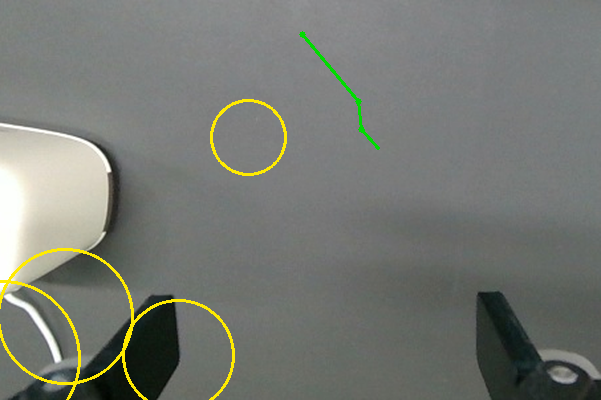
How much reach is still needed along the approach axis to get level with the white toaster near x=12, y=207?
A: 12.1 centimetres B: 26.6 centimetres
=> B
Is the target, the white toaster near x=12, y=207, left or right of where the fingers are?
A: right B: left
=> B
